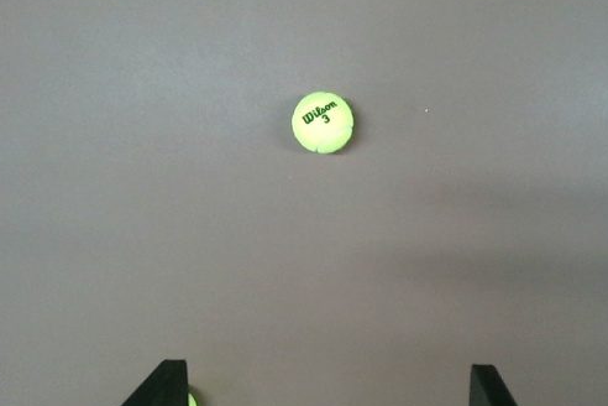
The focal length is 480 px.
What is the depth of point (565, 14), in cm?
55.2
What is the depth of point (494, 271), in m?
0.604
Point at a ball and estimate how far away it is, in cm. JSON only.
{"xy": [321, 124], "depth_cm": 51.7}
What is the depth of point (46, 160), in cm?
59.2
